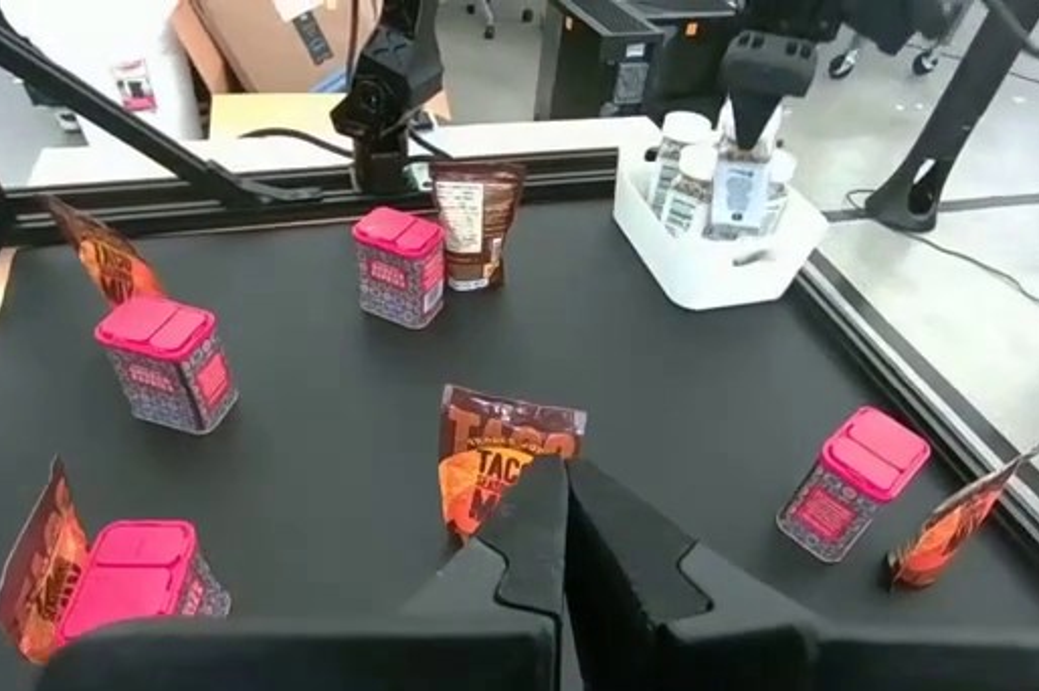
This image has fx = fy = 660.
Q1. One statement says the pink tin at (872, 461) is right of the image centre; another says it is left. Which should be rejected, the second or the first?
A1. the second

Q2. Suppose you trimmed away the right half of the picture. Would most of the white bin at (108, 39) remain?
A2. yes

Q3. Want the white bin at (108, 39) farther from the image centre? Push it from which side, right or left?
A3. right

